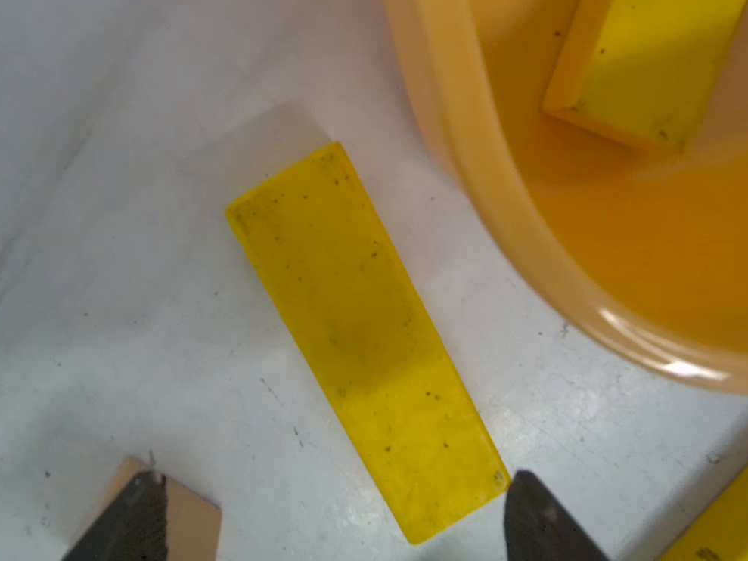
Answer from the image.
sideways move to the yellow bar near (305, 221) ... 3 mm left
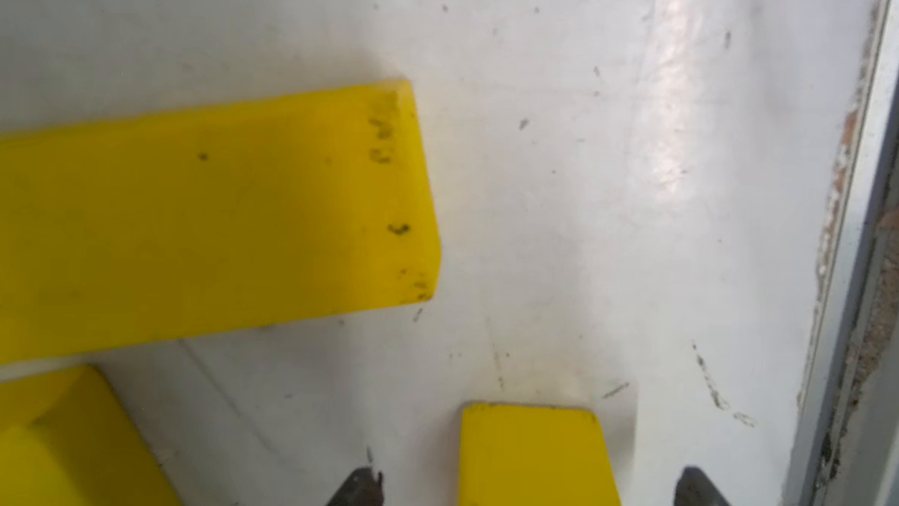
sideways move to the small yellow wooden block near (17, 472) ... 80 mm left
